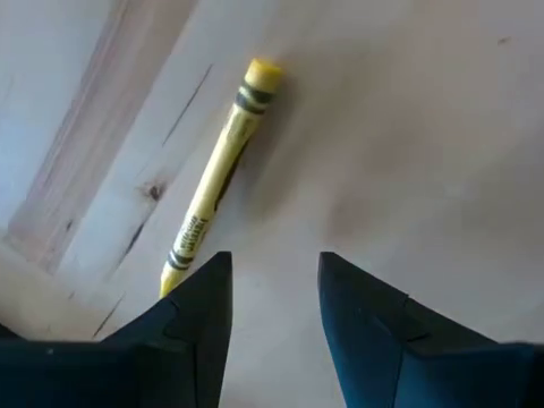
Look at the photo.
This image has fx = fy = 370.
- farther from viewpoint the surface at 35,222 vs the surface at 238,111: the surface at 35,222
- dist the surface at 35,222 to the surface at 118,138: 5.4 cm
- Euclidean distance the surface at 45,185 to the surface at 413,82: 12.2 cm
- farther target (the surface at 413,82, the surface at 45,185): the surface at 45,185
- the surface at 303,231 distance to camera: 11.7 cm
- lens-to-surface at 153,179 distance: 11.7 cm
